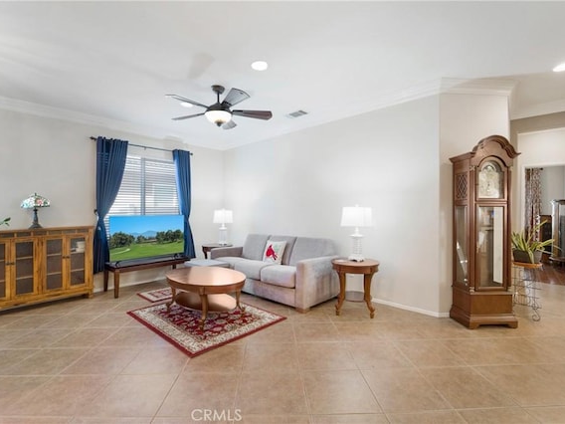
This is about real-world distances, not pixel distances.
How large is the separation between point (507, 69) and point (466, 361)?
3126 mm

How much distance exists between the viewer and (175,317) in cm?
341

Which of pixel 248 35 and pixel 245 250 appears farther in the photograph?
pixel 245 250

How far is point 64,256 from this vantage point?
13.3 ft

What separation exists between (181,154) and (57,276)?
9.41ft

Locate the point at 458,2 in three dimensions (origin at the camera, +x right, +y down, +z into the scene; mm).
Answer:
(1343, -1599, 2043)

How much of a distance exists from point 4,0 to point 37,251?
3026 mm

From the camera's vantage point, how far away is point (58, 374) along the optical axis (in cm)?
227

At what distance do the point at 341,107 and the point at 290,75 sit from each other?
126 cm

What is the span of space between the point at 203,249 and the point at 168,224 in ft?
2.76

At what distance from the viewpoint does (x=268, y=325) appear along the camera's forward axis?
315cm

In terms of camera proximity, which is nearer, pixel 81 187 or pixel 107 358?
pixel 107 358

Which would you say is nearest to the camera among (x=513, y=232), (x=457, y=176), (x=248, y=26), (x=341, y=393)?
(x=341, y=393)

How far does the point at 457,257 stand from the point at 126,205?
5282 millimetres

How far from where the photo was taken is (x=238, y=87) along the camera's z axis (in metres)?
3.48

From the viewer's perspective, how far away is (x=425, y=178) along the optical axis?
3.43 m

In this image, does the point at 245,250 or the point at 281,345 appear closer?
the point at 281,345

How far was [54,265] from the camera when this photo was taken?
401 centimetres

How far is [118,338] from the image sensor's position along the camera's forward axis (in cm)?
288

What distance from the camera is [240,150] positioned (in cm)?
606

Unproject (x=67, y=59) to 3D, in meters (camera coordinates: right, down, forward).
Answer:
(-2.24, -1.59, 2.92)

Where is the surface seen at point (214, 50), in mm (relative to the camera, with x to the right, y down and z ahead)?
(-665, -1590, 2707)

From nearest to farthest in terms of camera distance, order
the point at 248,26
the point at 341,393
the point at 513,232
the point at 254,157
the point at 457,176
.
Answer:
the point at 341,393 → the point at 248,26 → the point at 457,176 → the point at 513,232 → the point at 254,157
